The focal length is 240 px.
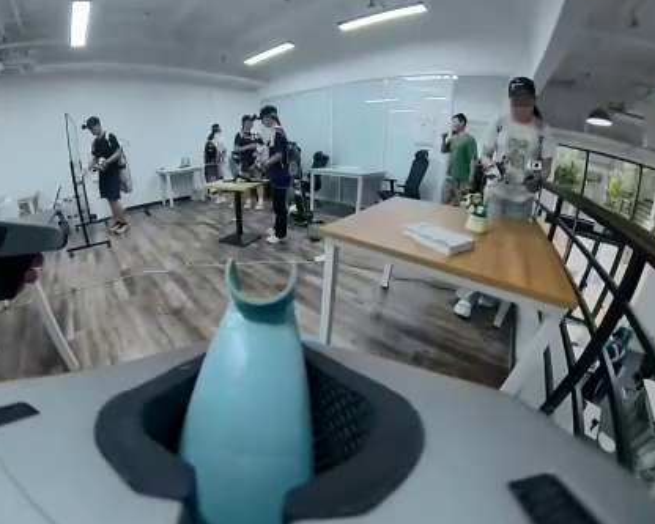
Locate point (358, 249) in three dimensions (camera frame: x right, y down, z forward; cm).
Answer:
(13.2, -5.3, 104.2)

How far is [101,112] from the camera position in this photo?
2.473 meters

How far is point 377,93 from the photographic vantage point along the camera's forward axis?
370.0cm

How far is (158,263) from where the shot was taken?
2073 mm

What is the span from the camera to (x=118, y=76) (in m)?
2.446

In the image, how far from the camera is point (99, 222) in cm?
289.9

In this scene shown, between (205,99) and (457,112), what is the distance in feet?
16.660

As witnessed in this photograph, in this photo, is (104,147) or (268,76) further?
(268,76)

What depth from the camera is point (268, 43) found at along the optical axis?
3.693 m

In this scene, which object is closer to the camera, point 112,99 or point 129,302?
point 129,302

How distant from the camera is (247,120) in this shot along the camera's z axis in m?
3.440

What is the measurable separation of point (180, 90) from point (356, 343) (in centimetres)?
557.4

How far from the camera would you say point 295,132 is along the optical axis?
487.6 cm

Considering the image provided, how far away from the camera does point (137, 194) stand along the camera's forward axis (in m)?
3.594

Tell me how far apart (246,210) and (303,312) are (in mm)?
2940

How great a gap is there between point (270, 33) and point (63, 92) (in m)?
4.210

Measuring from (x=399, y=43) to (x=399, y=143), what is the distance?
176.5 cm

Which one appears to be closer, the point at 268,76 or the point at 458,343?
the point at 458,343

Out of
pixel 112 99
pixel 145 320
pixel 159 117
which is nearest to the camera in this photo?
pixel 145 320

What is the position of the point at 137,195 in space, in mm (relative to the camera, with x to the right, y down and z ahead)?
(-3715, -1238, 3604)

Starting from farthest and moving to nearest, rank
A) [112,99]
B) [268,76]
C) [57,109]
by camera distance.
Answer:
[268,76] > [112,99] > [57,109]

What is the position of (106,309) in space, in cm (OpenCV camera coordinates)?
(-167.8, 44.7, 136.0)

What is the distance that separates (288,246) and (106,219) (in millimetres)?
3470
